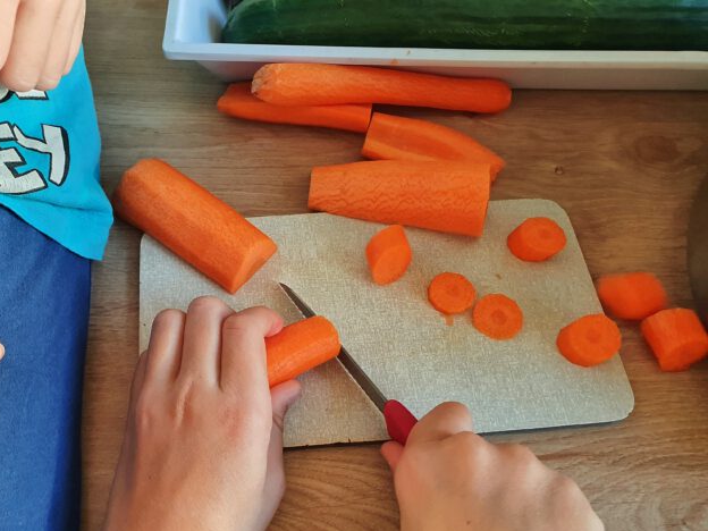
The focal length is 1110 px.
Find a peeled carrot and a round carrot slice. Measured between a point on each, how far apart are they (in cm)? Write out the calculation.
Peeled carrot: at (376, 86), depth ≈ 60.3 cm
Round carrot slice: at (589, 340), depth ≈ 52.8 cm
Offset across the image ≈ 16.6 cm
Depth offset = 60.3 − 52.8 = 7.5 cm
Total distance = √(offset across the image² + depth offset²) = √(16.6² + 7.5²) = 18.2 cm
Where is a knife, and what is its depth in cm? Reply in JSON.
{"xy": [365, 384], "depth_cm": 52.2}
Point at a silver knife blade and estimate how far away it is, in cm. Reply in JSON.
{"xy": [343, 356], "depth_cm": 53.1}
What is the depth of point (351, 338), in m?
0.538
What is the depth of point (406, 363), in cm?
53.1
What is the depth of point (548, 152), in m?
0.607
